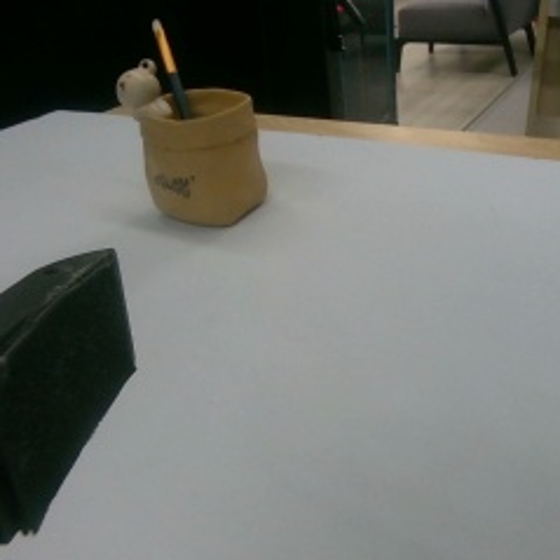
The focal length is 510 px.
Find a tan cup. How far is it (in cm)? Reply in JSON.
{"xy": [207, 179], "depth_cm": 33.5}
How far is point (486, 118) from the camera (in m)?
2.528
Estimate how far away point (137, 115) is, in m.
0.330
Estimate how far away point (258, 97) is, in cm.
152.1
